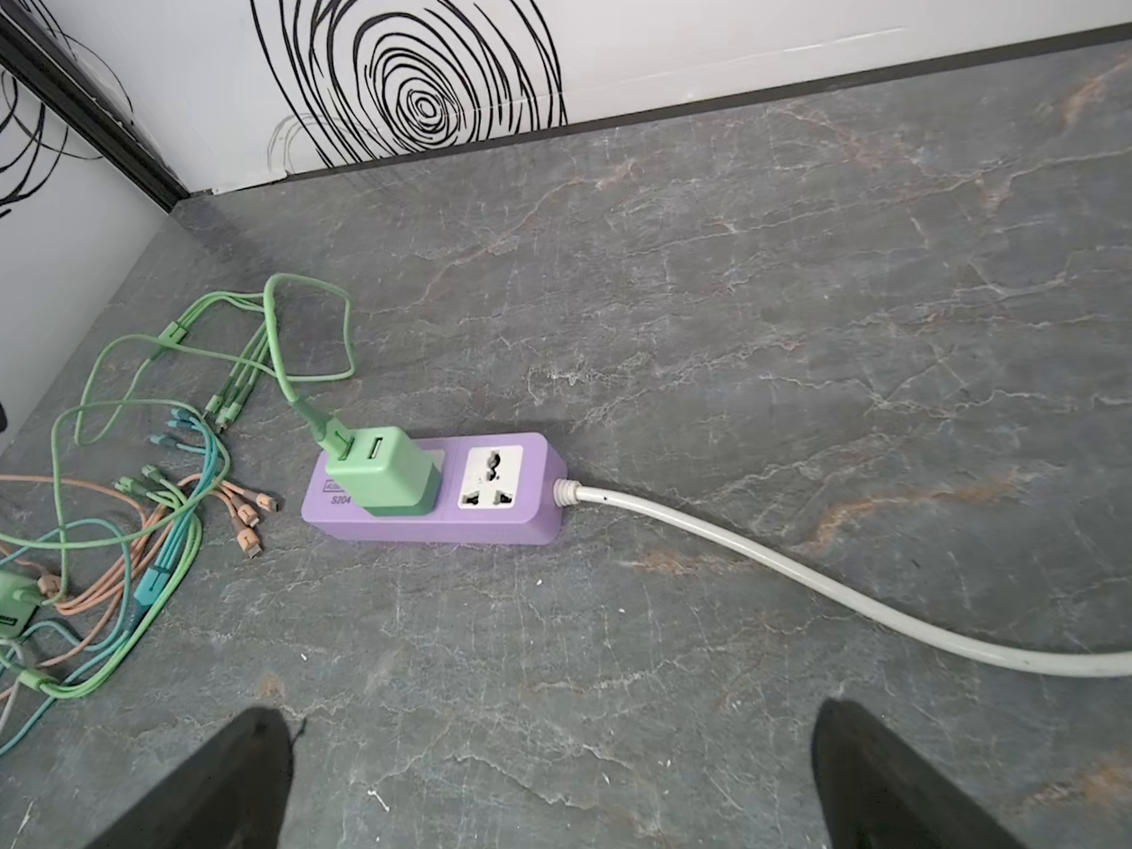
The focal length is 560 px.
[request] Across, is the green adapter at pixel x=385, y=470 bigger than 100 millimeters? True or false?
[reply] false
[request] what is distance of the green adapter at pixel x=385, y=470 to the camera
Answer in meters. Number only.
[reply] 0.274
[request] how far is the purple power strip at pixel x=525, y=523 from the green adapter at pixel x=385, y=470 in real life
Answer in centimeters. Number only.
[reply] 7.3
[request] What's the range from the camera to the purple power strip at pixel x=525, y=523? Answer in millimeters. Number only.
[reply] 285
